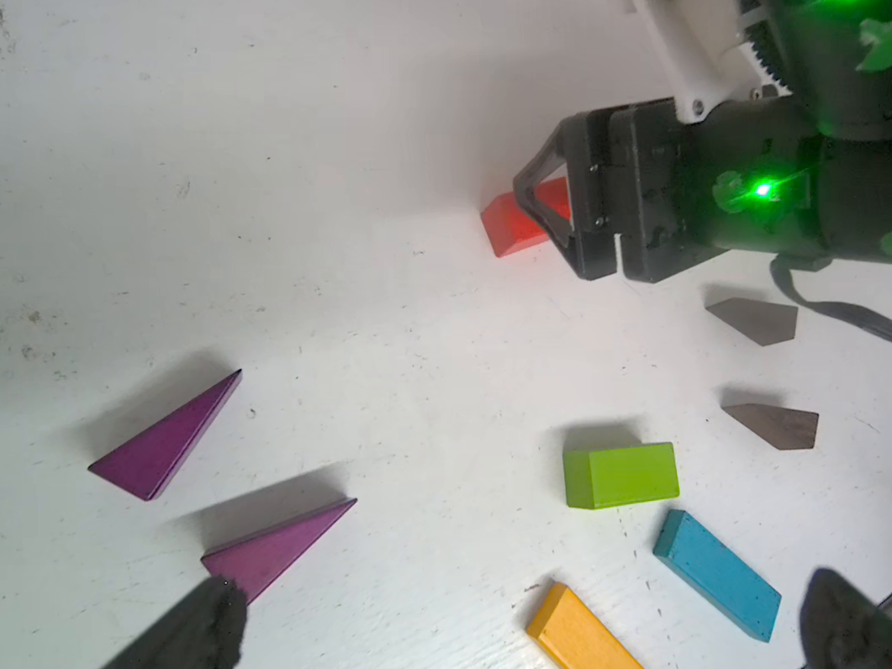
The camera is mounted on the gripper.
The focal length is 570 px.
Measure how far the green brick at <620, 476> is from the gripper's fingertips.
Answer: 23.9 cm
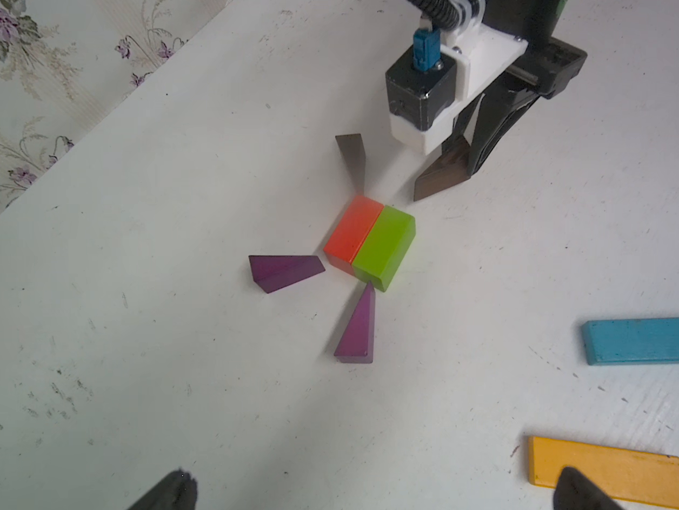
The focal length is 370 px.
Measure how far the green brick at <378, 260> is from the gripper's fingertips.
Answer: 21.6 cm
